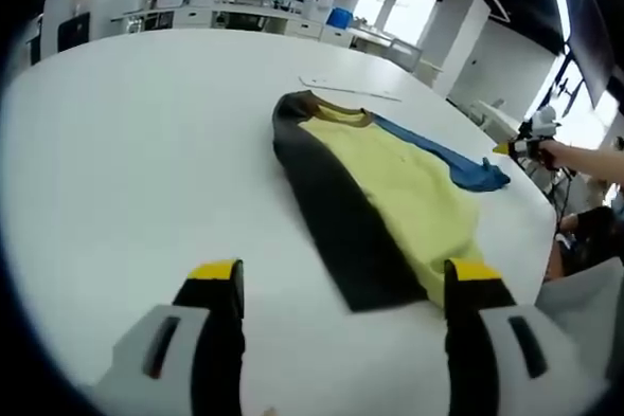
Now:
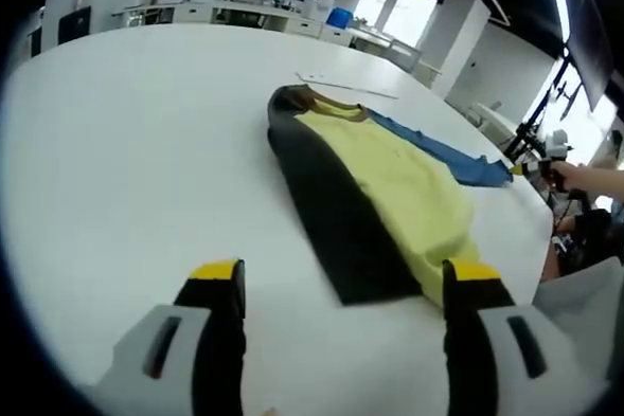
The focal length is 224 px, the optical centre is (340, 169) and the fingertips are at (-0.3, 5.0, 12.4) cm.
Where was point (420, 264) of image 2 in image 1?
[425, 271]
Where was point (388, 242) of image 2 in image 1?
[393, 250]
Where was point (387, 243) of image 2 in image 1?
[392, 251]
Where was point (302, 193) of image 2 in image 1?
[308, 202]
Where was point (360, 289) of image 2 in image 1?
[368, 296]
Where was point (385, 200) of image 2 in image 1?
[390, 208]
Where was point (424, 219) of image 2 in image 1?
[429, 226]
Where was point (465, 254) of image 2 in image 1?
[468, 258]
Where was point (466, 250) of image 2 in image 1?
[470, 255]
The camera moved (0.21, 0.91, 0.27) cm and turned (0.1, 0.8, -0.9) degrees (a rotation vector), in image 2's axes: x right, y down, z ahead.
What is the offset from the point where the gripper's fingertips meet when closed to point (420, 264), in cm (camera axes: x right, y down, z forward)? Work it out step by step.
In image 1: (425, 271)
Lens distortion: too large to triangulate
Depth: about 16.2 cm
Right of the camera: about 6.4 cm
Down from the camera: about 7.7 cm
Offset = (right, down, depth) - fingertips = (6.4, 7.7, 16.2) - (-0.3, 5.0, 12.4) = (6.7, 2.7, 3.8) cm
Between the fingers? no
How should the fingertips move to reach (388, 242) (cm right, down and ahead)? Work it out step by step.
In image 1: (393, 250)
Lens distortion: small
With the camera's turn undone = (393, 250) rotated by (-0.1, -0.8, 0.9) degrees = (388, 251)
Parallax in y = 251 - 242 = 9 px, too small to triangulate
Depth: about 18.1 cm
Right of the camera: about 4.0 cm
Down from the camera: about 6.3 cm
Offset = (right, down, depth) - fingertips = (4.0, 6.3, 18.1) - (-0.3, 5.0, 12.4) = (4.3, 1.3, 5.7) cm
Between the fingers? no
